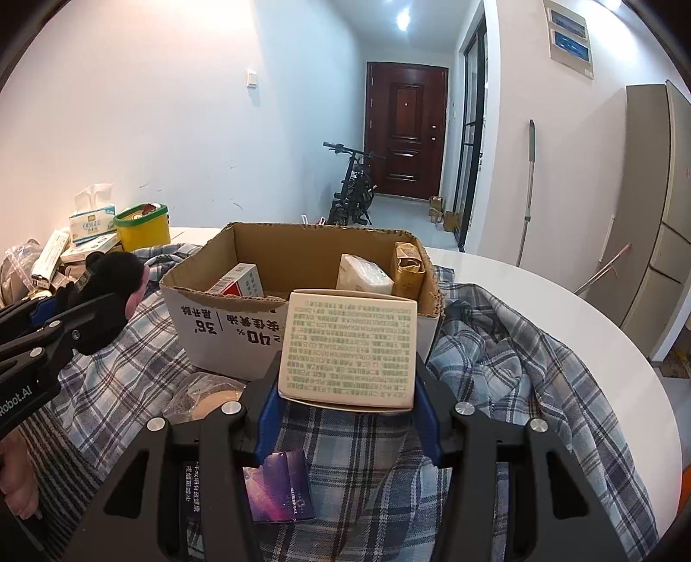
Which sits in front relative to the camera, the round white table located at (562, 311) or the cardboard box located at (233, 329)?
the cardboard box
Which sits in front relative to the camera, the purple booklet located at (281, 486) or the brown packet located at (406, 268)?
the purple booklet
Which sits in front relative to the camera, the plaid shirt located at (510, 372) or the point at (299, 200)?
the plaid shirt located at (510, 372)
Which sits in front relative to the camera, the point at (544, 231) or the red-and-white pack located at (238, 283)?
the red-and-white pack located at (238, 283)
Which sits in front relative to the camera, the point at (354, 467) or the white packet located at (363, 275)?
the point at (354, 467)
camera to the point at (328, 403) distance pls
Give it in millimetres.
approx. 91 millimetres
